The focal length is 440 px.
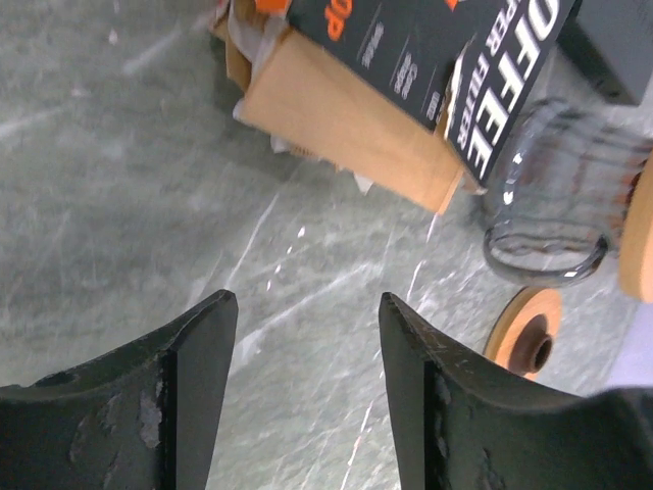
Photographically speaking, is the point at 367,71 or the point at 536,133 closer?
the point at 367,71

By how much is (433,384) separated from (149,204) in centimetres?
12.9

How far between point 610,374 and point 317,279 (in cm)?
69.5

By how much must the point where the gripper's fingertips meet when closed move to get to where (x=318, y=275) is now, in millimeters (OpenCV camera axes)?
(3, -3, 82)

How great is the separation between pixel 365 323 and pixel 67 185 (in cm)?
17.8

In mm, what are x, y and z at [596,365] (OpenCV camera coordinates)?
(394, 177, 639)

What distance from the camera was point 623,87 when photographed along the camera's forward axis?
0.344 meters

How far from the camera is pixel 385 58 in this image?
141 mm

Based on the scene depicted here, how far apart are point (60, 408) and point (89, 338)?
131 mm

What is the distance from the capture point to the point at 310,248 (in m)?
0.223

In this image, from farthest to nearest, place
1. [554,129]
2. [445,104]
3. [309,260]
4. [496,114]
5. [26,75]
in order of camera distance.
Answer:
1. [554,129]
2. [309,260]
3. [496,114]
4. [445,104]
5. [26,75]

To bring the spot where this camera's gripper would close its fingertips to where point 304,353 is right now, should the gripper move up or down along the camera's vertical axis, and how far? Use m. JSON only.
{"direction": "down", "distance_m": 0.041}

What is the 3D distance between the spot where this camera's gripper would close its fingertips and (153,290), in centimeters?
6.9

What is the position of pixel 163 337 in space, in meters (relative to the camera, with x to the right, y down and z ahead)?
(-0.037, 0.021, 0.099)

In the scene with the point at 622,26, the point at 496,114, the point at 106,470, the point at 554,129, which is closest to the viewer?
the point at 106,470

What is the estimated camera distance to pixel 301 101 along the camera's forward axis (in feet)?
0.459

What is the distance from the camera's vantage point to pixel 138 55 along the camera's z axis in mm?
148

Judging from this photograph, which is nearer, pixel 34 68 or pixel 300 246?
pixel 34 68

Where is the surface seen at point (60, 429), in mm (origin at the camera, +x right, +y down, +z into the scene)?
(-31, 21, 50)

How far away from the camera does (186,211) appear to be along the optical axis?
175mm

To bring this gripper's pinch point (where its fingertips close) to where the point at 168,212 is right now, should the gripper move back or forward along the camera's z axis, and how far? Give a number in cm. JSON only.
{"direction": "forward", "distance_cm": 2.2}

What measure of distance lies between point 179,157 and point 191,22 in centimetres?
4.8

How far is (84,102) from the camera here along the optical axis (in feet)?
0.467

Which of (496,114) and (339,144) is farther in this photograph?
(496,114)

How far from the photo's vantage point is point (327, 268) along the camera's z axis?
9.20 inches

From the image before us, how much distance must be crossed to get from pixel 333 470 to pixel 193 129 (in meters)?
0.239

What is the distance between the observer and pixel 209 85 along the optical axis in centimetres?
16.6
